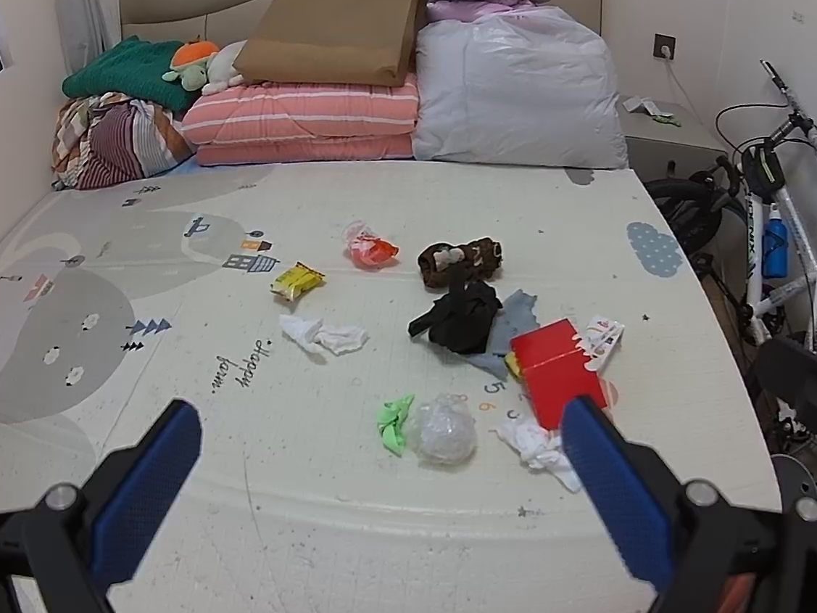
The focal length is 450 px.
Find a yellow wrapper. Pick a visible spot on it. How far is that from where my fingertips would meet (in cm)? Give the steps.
Where the fingertips would meet: pixel (379, 393), depth ≈ 13.1 cm
Yellow wrapper: pixel (298, 282), depth ≈ 68.3 cm
Forward = object depth - fingertip depth = 68.3 - 13.1 = 55.2 cm
Right of the fingertips ≈ -12.7 cm
Down from the fingertips ≈ -2.7 cm
Total distance = sqrt(forward^2 + right^2 + down^2) = sqrt(55.2^2 + (-12.7)^2 + (-2.7)^2) = 56.7 cm
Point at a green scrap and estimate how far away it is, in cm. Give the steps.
Position in the image: (394, 424)
Edge pixels: (387, 449), (397, 399)
Span in pixels = sqrt((397 - 387)^2 + (449 - 399)^2) = 51 px
Actual span ≈ 6.1 cm
Distance from the camera = focal length * actual span / span in pixels = 450 * 6.1 / 51 = 53.8 cm
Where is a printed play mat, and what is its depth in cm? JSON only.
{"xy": [86, 343], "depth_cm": 65.6}
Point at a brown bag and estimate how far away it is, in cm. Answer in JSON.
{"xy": [333, 31], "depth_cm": 92.3}
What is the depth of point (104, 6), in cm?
118.2
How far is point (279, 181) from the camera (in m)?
1.00
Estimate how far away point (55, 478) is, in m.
0.46
